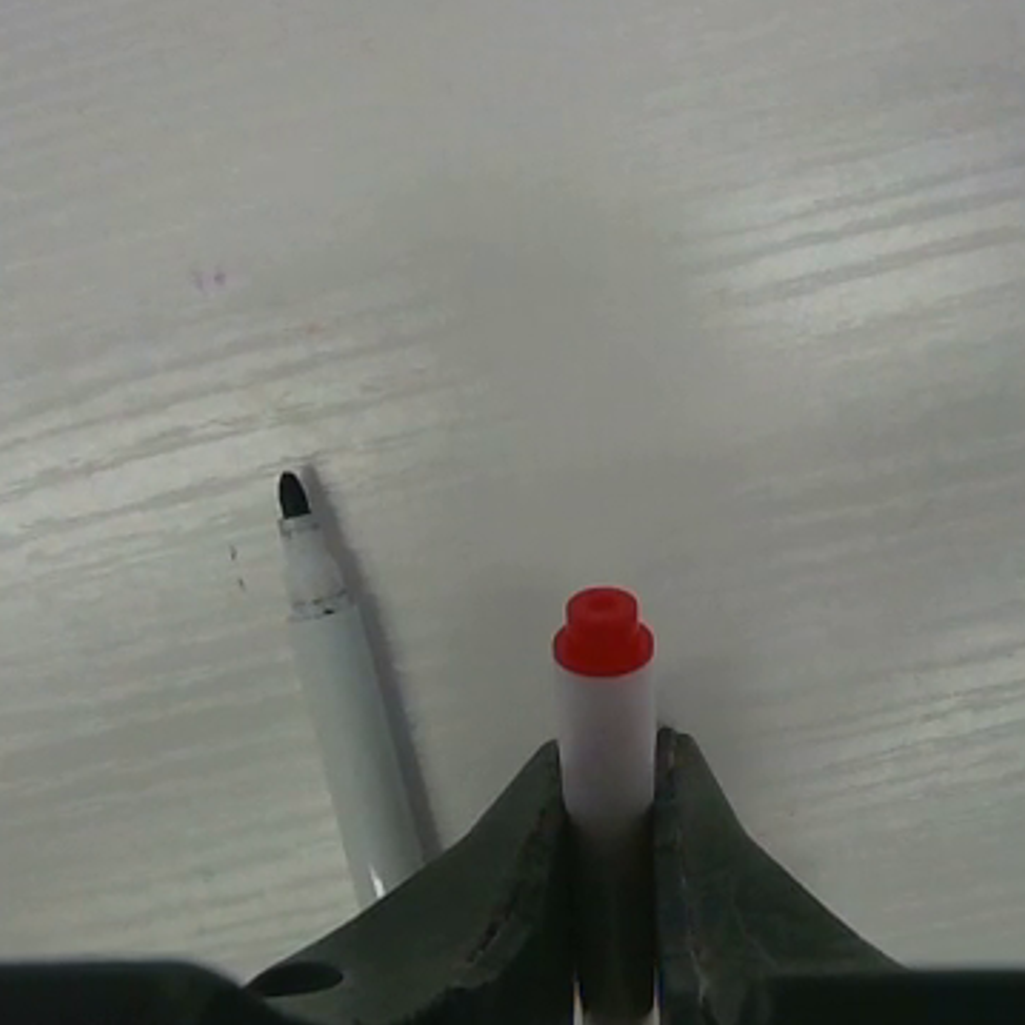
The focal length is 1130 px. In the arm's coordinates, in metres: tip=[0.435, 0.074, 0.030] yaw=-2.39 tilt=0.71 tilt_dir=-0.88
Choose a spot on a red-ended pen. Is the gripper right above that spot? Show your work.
Red-ended pen: pixel (606, 643)
Where the gripper would land: (620, 761)
Offset right in the image ~ -0.001 m
Offset up in the image ~ 0.023 m
Image right, in the arm's axes = (cos(yaw), sin(yaw)) = (cos(-2.39), sin(-2.39)) = (-0.731, -0.683)
Image up, in the arm's axes = (-sin(yaw), cos(yaw)) = (0.683, -0.731)
Move = offset right * image right + offset up * image up = -0.001 * (-0.731, -0.683) + 0.023 * (0.683, -0.731) = (0.016, -0.016) m
Target = tip + move = (0.435, 0.074) + (0.016, -0.016) = (0.451, 0.058) m
Length of the move = sqrt(0.016**2 + (-0.016)**2) = 0.023 m
Lined up (within 0.02 m)? 0.023 >= 0.02, so no
